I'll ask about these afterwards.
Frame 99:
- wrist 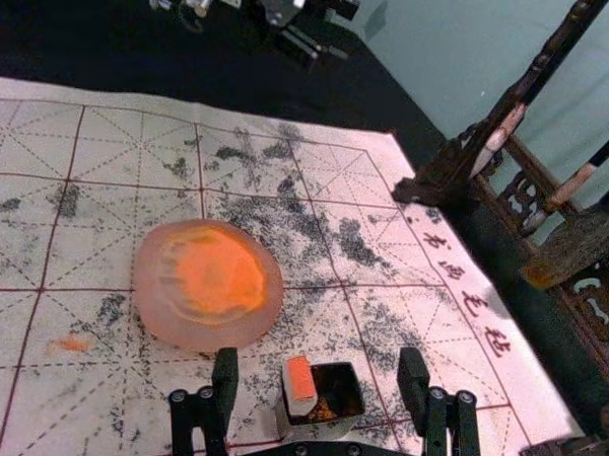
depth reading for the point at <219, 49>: 545 mm
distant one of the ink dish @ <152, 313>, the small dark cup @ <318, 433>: the ink dish
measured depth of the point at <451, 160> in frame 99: 391 mm
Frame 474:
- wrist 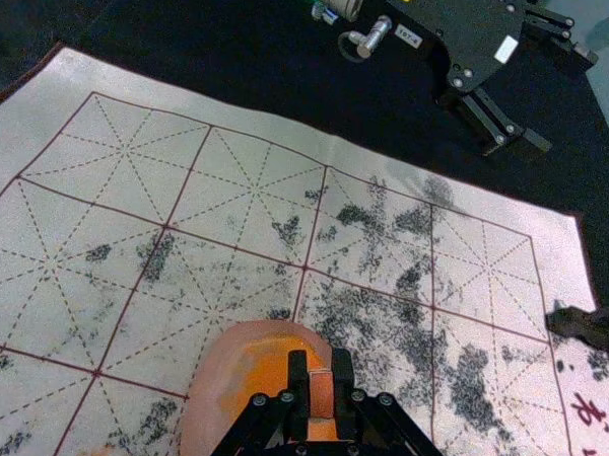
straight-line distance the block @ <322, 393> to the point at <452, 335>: 166 mm
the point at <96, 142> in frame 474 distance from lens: 291 mm
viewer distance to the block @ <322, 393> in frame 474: 150 mm
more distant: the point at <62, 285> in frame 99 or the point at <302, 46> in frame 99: the point at <302, 46> in frame 99
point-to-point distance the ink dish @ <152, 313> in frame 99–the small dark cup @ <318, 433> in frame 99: 113 mm
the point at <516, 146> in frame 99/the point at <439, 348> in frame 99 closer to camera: the point at <439, 348> in frame 99
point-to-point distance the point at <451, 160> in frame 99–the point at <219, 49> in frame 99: 350 mm
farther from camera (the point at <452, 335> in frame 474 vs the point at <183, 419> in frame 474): the point at <452, 335> in frame 474
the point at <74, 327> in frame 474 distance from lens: 220 mm
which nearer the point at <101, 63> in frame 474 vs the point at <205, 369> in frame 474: the point at <205, 369> in frame 474
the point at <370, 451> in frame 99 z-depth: 98 mm
